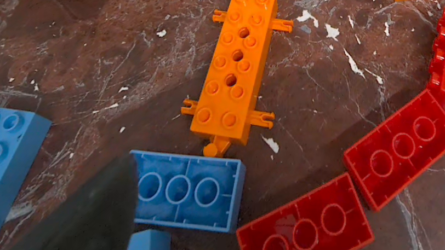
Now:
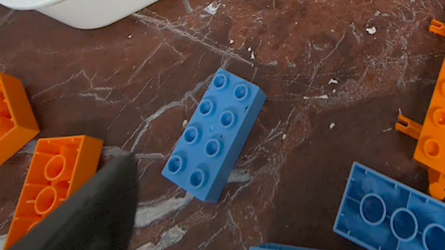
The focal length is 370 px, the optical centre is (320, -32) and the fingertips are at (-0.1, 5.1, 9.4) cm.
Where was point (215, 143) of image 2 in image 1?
out of view
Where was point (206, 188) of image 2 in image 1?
out of view
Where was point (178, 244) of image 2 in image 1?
out of view
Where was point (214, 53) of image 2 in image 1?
out of view
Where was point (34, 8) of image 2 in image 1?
out of view
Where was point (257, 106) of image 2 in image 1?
[37, 134]
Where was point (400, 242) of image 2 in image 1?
[176, 205]
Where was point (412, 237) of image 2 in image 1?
[185, 196]
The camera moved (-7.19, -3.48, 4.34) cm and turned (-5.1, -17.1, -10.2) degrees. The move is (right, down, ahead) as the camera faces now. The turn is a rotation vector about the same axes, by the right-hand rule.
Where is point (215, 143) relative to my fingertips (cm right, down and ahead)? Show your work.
Same point in image 1: out of view, so can't triangulate
Estimated depth ≈ 21.6 cm
Right of the camera ≈ -6.2 cm
Down from the camera ≈ 9.6 cm
From the fingertips = (right, down, depth) − fingertips = (-6.2, 9.6, 21.6) − (-0.1, 5.1, 9.4) = (-6.1, 4.5, 12.2) cm
Between the fingers? no
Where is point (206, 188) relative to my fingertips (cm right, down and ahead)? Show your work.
Same point in image 1: out of view, so can't triangulate
Estimated depth ≈ 20.6 cm
Right of the camera ≈ -6.4 cm
Down from the camera ≈ 11.5 cm
From the fingertips = (right, down, depth) − fingertips = (-6.4, 11.5, 20.6) − (-0.1, 5.1, 9.4) = (-6.3, 6.4, 11.2) cm
Between the fingers? no
